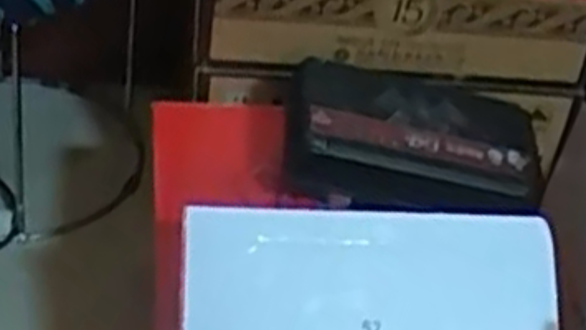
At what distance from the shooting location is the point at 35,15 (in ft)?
3.516

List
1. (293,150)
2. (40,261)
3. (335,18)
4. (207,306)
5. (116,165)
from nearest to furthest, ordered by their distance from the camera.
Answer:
1. (207,306)
2. (293,150)
3. (335,18)
4. (40,261)
5. (116,165)

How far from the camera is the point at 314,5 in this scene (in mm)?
958

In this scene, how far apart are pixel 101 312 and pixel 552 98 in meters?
0.541

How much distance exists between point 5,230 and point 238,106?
0.388 meters

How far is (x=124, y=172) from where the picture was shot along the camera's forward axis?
53.26 inches

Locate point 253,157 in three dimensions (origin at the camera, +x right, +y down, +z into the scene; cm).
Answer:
(-3.4, -0.6, 92.5)

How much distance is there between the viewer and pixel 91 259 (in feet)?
4.052

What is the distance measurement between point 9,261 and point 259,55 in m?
0.425

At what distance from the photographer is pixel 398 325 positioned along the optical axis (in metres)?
0.764

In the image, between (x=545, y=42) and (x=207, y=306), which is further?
(x=545, y=42)

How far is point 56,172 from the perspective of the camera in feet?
4.521

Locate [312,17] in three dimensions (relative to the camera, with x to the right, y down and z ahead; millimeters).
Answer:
(18, -131, 966)

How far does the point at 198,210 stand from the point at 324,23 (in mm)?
278

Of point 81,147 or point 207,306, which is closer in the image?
point 207,306

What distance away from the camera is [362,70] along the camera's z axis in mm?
973

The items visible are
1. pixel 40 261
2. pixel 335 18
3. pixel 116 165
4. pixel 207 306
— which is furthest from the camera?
pixel 116 165

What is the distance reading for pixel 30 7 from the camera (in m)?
1.065

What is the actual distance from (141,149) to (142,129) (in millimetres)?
25

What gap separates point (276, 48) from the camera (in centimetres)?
97.5

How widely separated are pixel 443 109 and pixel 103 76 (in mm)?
578

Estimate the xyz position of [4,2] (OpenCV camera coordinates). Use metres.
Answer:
(-0.282, -0.159, 1.056)

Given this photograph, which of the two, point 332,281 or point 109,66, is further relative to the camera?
point 109,66
